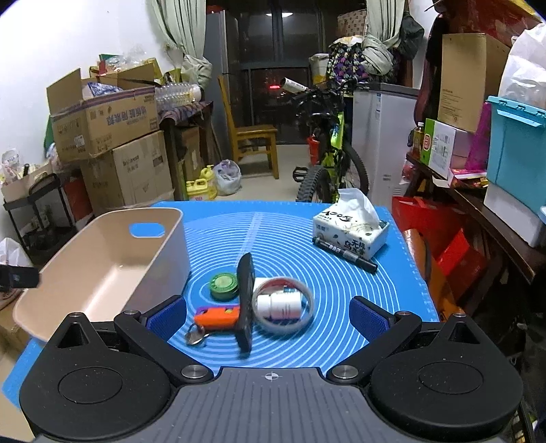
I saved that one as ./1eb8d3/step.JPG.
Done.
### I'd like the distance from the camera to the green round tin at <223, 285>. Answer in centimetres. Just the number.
39.7

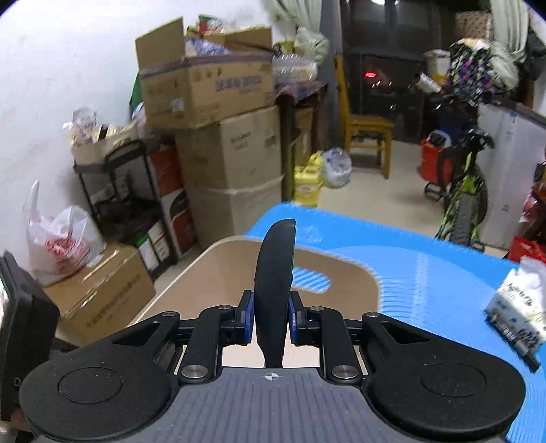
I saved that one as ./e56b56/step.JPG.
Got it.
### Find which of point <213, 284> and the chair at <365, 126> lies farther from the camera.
chair at <365, 126>

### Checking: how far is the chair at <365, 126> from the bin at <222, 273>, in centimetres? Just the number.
174.4

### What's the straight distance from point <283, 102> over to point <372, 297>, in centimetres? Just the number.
101.4

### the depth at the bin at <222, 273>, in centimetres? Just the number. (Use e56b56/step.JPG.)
32.6

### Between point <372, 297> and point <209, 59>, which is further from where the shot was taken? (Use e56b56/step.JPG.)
point <209, 59>

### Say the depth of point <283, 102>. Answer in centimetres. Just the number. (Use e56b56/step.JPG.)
100.4

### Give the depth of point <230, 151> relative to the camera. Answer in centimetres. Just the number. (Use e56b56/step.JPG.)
84.1

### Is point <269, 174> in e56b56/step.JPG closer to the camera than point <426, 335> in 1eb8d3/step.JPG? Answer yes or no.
No.

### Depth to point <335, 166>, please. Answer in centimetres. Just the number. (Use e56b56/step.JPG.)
165.3

